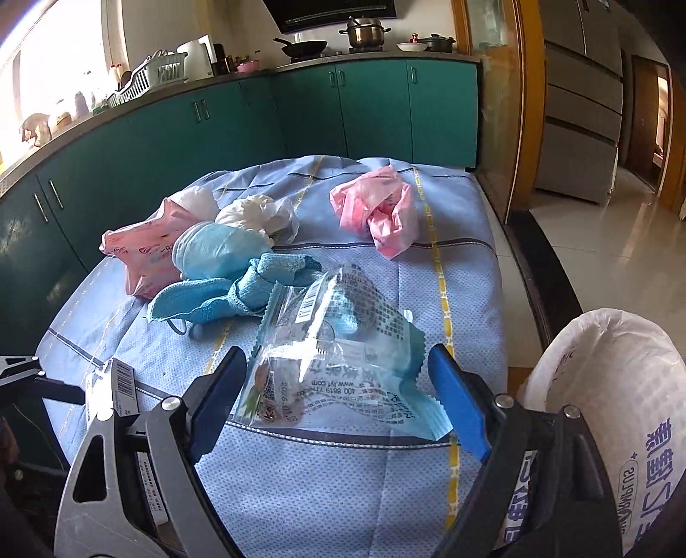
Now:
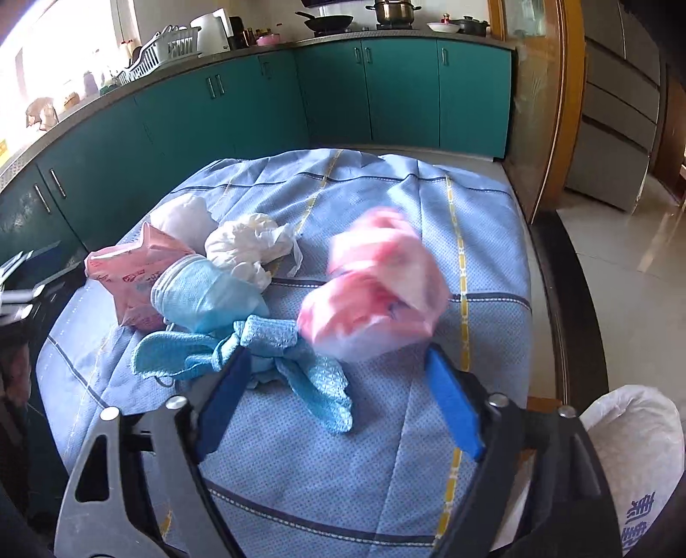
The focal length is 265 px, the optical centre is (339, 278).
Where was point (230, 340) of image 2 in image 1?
[247, 274]
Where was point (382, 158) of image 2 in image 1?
[359, 161]
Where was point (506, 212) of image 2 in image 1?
[467, 189]
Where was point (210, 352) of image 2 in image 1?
[226, 293]
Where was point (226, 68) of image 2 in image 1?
[210, 93]
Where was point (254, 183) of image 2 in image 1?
[248, 186]
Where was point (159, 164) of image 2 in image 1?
[150, 183]
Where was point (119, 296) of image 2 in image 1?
[134, 267]
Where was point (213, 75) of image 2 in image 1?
[199, 100]
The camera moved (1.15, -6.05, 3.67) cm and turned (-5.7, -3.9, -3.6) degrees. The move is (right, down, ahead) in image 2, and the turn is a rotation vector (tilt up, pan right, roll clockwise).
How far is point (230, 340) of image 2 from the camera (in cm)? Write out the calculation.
Match in image 1: (247, 274)
Lens distortion: too large to triangulate
Depth by eye ~ 14.1 cm
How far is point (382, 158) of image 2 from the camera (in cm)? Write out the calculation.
Match in image 1: (359, 161)
Lens distortion: too large to triangulate
Depth by eye ~ 34.6 cm
